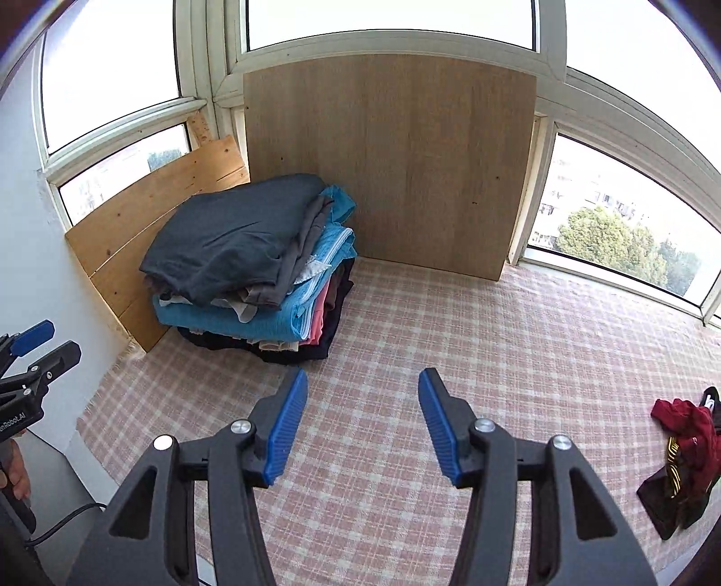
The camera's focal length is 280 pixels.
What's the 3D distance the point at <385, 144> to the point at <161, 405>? 56.5 centimetres
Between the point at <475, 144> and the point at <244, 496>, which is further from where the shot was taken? The point at <475, 144>
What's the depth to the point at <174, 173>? 42.4 centimetres
